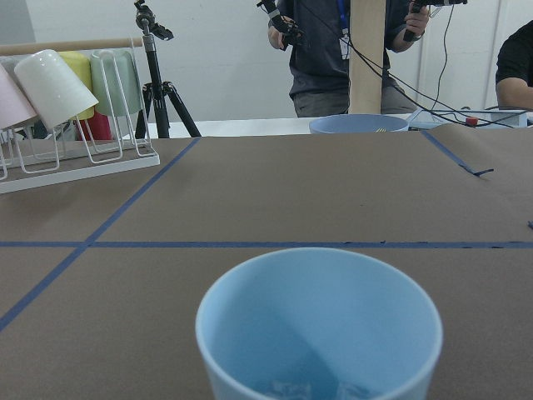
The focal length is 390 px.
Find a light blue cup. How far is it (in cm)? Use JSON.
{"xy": [319, 321], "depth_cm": 16.1}
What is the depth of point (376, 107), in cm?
123.6
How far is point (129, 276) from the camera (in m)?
0.306
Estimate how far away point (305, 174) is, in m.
0.499
